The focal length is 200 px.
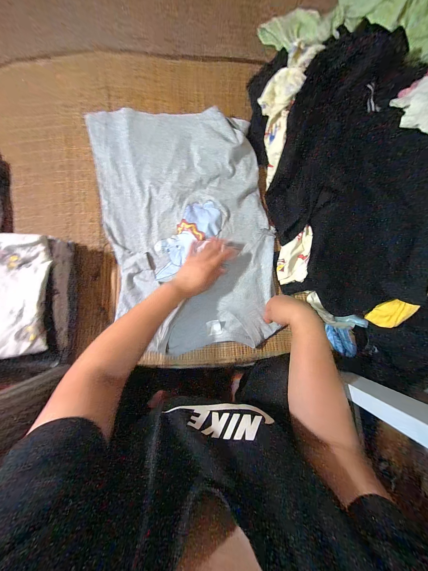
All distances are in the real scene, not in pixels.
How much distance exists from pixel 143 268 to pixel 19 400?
305mm

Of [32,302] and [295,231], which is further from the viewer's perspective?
[295,231]

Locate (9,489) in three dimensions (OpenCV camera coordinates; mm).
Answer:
(-189, 187, 181)

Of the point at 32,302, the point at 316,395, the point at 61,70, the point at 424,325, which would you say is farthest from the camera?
the point at 61,70

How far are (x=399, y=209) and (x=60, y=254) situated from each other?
0.650 m

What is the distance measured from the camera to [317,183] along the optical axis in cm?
43.7

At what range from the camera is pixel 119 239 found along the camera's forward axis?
49.0 centimetres

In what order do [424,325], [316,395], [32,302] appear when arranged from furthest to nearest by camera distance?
[424,325] > [32,302] > [316,395]

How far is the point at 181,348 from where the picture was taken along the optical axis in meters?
0.441

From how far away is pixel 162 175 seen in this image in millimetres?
504

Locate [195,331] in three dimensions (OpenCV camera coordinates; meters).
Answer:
(-0.044, 0.105, 0.451)

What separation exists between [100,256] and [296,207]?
49.3 cm

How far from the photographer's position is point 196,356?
44.1 cm

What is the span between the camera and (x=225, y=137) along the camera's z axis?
0.482 m

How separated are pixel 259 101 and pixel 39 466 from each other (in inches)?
29.39

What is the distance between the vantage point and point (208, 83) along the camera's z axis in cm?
49.8

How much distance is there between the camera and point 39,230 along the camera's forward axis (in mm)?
478

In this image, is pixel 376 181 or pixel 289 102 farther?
pixel 289 102

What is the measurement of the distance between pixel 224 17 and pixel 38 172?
26.15 inches

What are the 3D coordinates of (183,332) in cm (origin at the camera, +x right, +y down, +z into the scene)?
(-7.0, 10.8, 45.0)

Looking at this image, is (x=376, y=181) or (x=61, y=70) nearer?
(x=376, y=181)

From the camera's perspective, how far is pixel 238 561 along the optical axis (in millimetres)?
184

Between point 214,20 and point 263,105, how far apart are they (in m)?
0.341
